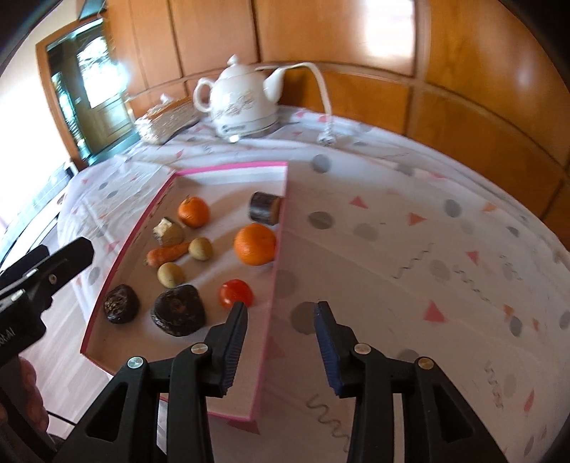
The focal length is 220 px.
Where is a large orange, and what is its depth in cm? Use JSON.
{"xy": [255, 244], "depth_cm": 19.7}
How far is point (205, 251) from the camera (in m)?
0.216
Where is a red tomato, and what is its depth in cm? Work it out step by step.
Pixel: (236, 293)
Edge pixels: (219, 295), (252, 292)
Size in the image = √((252 − 219)² + (295 − 292)²) = 33 px
Actual size ≈ 3.0 cm
Distance from the camera = focal length × actual size ÷ size in the image = 220 × 3.0 ÷ 33 = 20.0 cm
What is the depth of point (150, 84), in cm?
68.8
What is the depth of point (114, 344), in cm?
16.9
